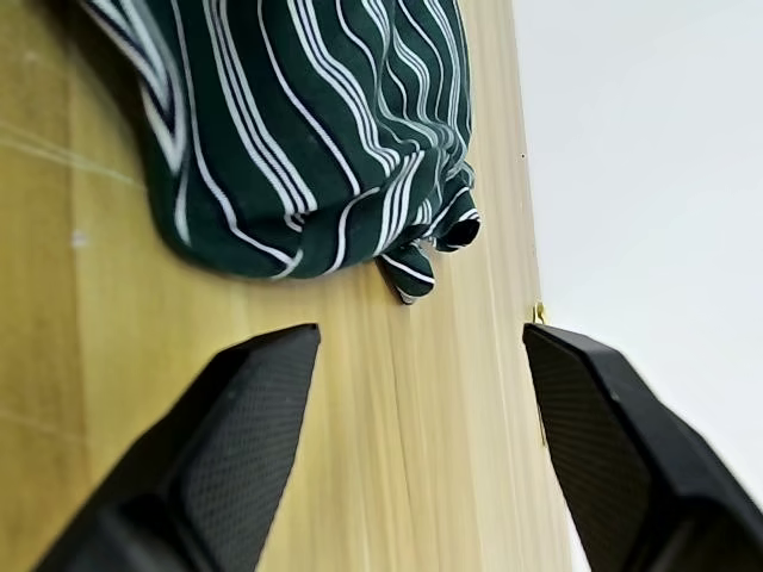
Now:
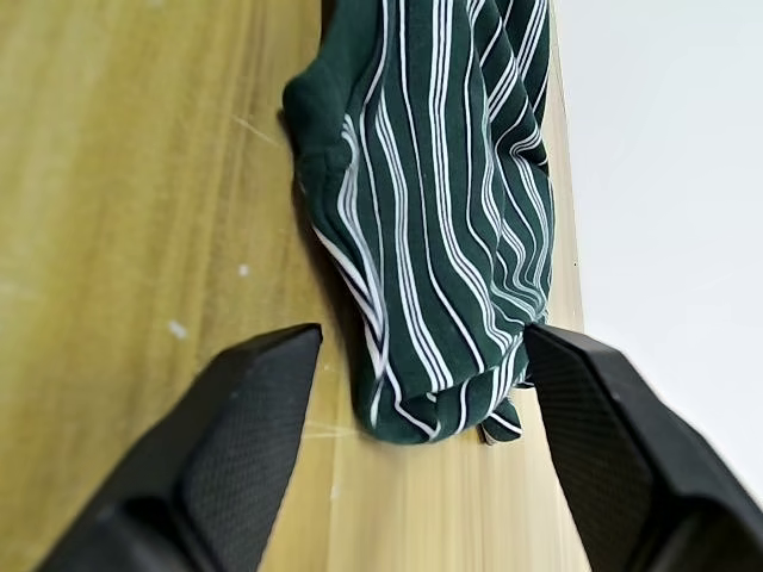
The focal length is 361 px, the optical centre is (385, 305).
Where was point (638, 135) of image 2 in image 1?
out of view
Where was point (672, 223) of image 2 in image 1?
[596, 93]
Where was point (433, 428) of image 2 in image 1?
[291, 256]
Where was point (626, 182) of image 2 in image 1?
[551, 52]
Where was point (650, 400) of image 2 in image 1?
on the gripper
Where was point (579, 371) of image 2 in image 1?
on the gripper
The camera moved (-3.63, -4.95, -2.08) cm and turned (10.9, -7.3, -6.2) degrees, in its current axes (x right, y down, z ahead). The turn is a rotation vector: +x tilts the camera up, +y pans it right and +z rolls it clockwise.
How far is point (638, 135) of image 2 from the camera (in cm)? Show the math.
Match in image 1: out of view, so can't triangulate
Depth by eye ≈ 63.8 cm
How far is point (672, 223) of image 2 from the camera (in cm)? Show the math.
Match in image 1: (596, 93)
Lens distortion: small
With the camera's turn undone = (596, 93) rotated by (-10.9, 7.3, 6.2) degrees = (660, 189)
Shift in y = 189 − 223 = -34 px
Pixels from centre = 189 − 305 = -116 px
Depth = (focal length × move down − pixels from centre × move ahead) / shift = (361 × (-4.95) − (-116) × (-2.08)) / (-34) = (-1786.95 − 241.28) / (-34) = -2028.23 / (-34) = 59.7 cm
